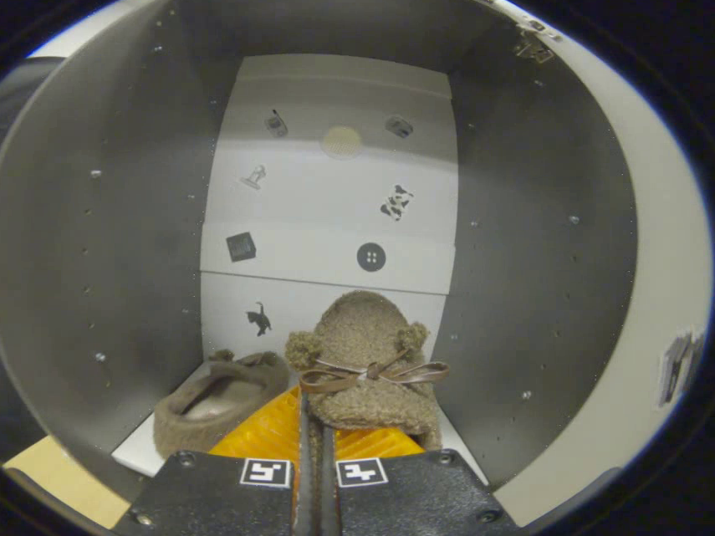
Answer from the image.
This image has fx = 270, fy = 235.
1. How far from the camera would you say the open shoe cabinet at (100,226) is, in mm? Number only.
144
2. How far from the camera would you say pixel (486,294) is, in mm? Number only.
293
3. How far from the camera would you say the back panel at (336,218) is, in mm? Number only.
368
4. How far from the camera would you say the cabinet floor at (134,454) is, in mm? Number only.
130
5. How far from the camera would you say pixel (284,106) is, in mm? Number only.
349
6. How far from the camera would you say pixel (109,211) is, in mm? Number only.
153
